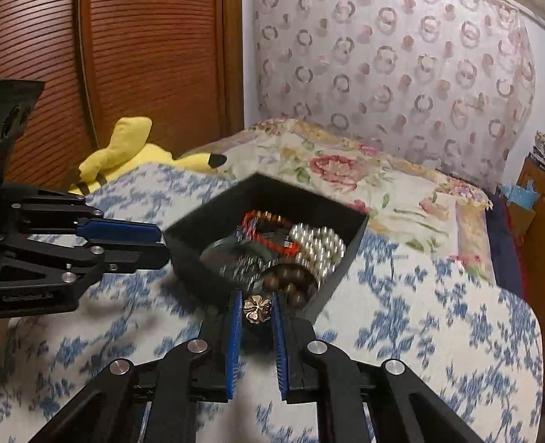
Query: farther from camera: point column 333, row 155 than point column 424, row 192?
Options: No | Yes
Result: Yes
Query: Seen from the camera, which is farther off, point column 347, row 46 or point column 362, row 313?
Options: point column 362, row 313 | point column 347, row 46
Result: point column 347, row 46
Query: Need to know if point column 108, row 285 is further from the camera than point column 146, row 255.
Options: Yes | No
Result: Yes
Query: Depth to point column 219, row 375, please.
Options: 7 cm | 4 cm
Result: 7 cm
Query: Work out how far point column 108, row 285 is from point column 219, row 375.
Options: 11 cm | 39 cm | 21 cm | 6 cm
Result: 21 cm
